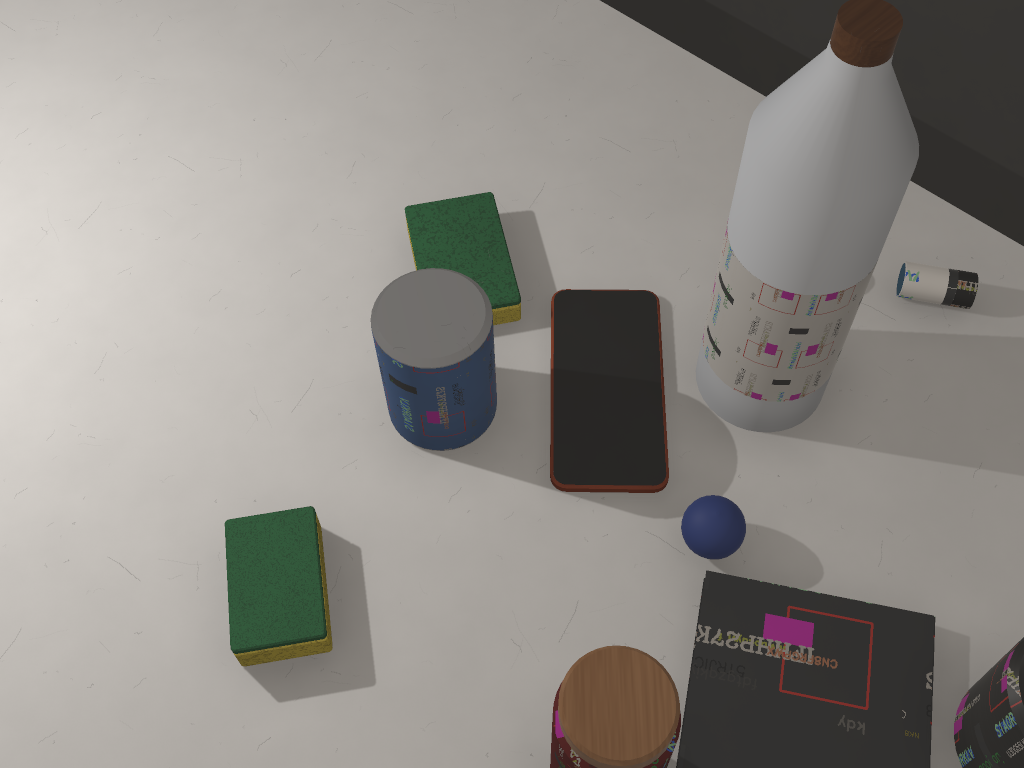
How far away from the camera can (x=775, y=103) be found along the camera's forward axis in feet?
1.94

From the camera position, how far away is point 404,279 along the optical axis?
2.344 ft

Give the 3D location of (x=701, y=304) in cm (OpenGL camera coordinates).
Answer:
(13.6, 5.7, -83.6)

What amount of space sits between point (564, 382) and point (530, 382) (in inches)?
0.99

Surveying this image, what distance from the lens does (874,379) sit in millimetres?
800

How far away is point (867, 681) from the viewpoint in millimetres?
675

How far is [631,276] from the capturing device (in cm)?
85.0

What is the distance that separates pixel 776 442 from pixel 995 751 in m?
0.24

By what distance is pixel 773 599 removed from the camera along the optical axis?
0.70m

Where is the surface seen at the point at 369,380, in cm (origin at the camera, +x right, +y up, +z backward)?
(-9.9, 0.2, -80.6)

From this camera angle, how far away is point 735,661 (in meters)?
0.68

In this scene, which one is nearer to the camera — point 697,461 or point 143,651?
point 143,651

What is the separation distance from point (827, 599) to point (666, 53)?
0.49 metres

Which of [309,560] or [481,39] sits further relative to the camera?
[481,39]

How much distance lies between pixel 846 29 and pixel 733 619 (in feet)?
1.13

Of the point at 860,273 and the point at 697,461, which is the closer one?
the point at 860,273

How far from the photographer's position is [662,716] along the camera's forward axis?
0.53 m
